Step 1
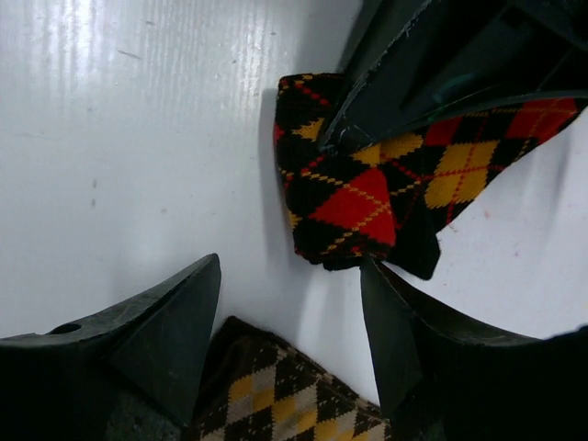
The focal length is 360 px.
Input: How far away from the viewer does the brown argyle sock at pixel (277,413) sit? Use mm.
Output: 182
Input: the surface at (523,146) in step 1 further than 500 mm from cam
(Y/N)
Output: N
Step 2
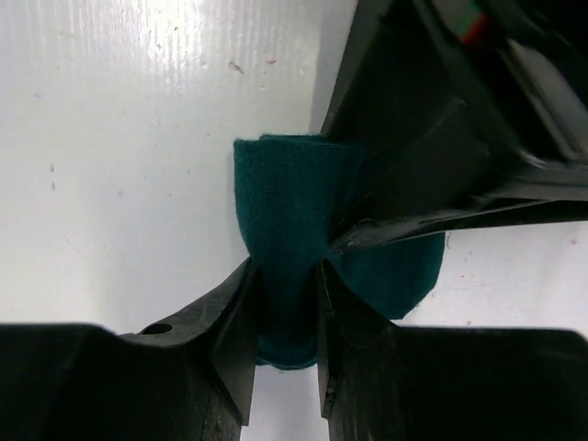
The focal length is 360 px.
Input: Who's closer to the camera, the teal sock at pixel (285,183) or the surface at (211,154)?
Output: teal sock at pixel (285,183)
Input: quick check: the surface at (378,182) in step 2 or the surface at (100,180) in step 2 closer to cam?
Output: surface at (378,182) in step 2
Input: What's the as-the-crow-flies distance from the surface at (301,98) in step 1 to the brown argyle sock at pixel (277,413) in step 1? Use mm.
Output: 154
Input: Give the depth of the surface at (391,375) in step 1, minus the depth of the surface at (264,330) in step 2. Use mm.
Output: -39
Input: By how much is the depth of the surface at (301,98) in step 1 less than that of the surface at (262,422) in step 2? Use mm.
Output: 39
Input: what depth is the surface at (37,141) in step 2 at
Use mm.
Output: 148
